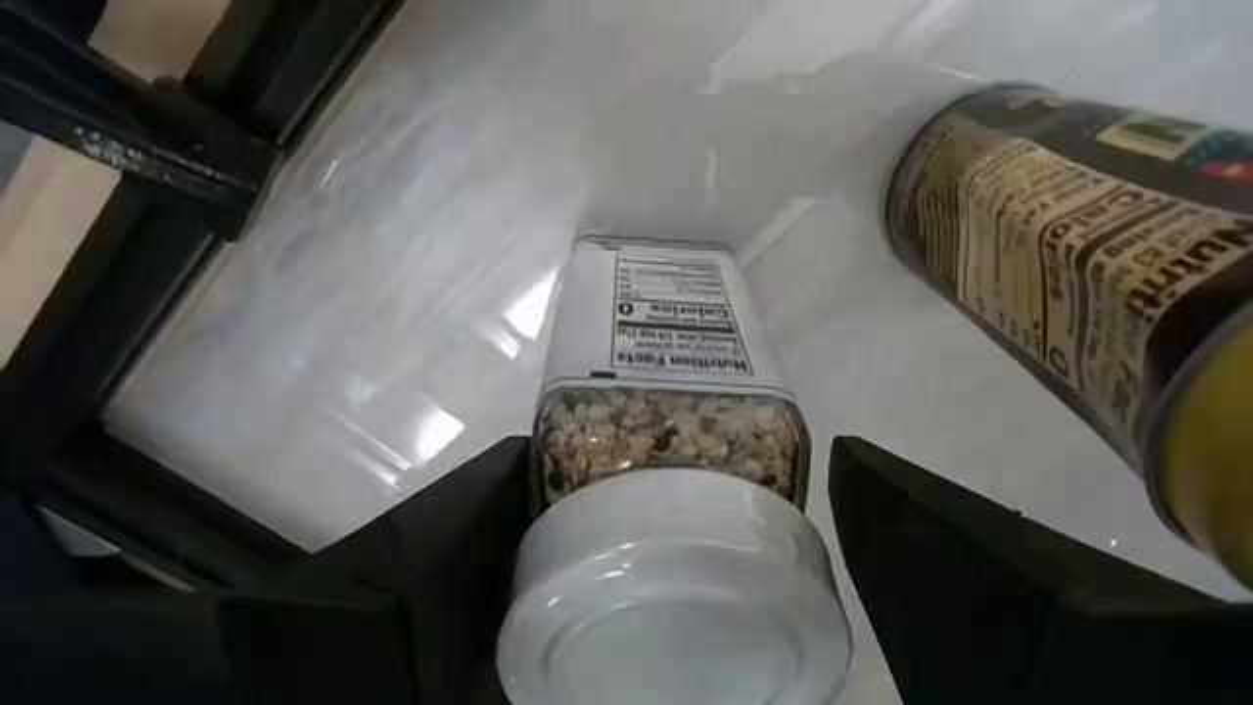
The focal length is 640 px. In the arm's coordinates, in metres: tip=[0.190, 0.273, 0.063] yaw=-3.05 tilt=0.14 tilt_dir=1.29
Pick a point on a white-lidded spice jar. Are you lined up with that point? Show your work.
White-lidded spice jar: at (668, 423)
Spot straight below the gripper: (689, 468)
Error right in the image ≈ -0.004 m
Error up in the image ≈ 0.021 m
Image right, in the arm's axes = (cos(yaw), sin(yaw)) = (cos(-3.05), sin(-3.05)) = (-0.996, -0.091)
Image up, in the arm's axes = (-sin(yaw), cos(yaw)) = (0.091, -0.996)
Move = error right × image right + error up × image up = -0.004 × (-0.996, -0.091) + 0.021 × (0.091, -0.996) = (0.006, -0.021) m
New position = tip + move = (0.190, 0.273) + (0.006, -0.021) = (0.196, 0.252) m
Distance to move = √(0.006² + (-0.021)²) = 0.022 m
Lined up (within 0.02 m)? 0.022 ≥ 0.02, so no
